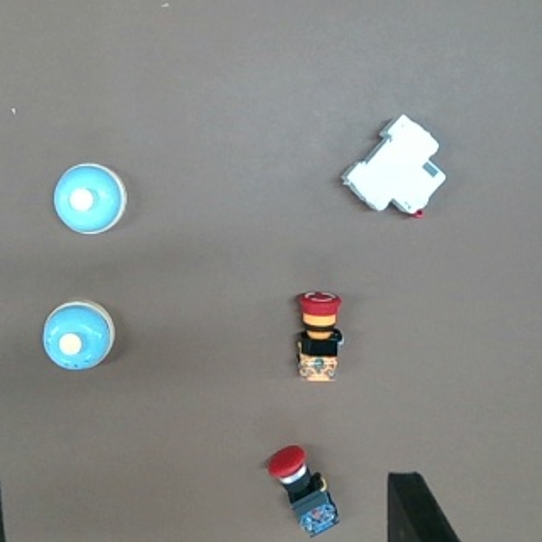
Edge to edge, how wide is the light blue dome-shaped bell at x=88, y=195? 2.4in
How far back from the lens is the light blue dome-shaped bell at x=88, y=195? 22.0in
